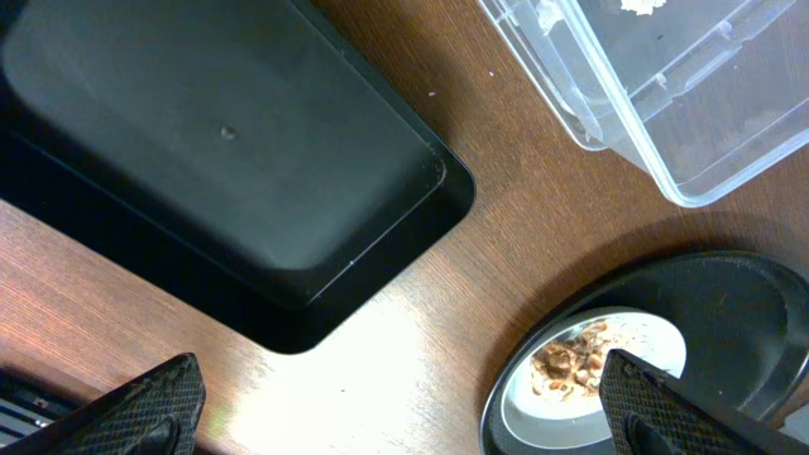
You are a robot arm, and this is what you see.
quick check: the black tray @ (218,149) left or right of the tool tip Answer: Left.
